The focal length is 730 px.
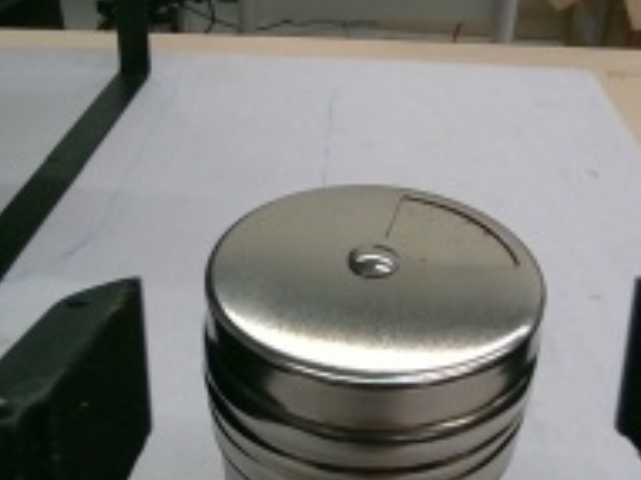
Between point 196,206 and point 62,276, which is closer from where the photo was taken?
point 62,276

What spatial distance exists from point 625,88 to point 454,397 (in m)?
0.37

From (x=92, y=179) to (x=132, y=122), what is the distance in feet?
0.16

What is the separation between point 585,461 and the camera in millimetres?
160

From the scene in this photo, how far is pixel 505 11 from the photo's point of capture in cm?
161.1

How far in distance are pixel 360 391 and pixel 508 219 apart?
18.6 centimetres

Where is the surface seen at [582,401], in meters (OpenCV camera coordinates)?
(0.064, 0.039, 0.176)

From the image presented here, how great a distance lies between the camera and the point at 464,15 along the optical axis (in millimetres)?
1693

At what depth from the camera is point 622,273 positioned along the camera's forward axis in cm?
22.0

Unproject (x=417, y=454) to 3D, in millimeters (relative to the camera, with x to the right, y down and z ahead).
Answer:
(10, 22, 73)

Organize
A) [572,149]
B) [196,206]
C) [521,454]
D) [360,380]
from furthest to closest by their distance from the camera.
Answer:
[572,149] → [196,206] → [521,454] → [360,380]

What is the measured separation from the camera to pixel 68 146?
285 mm

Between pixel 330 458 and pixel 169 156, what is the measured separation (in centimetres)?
22.3

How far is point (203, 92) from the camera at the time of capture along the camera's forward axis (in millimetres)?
334

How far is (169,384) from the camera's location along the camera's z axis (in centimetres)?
17.9

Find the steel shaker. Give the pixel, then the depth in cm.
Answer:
(370, 438), 7.2 cm

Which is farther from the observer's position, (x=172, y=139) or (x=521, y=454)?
(x=172, y=139)

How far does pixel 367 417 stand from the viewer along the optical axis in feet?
0.23
